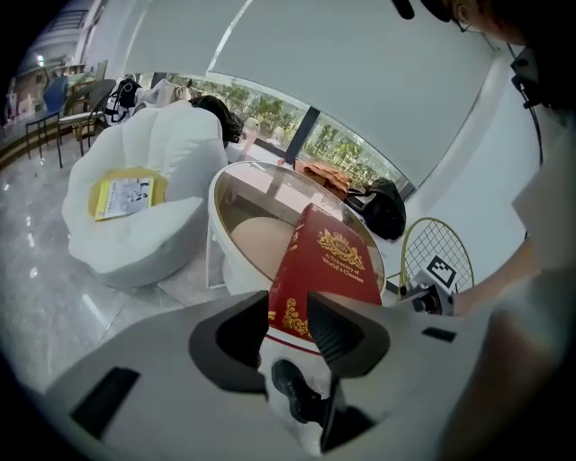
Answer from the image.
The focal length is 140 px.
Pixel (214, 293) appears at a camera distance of 498 mm.
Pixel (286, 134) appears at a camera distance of 1090 mm.
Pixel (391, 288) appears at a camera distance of 1002 mm.
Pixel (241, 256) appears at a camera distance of 190 mm.
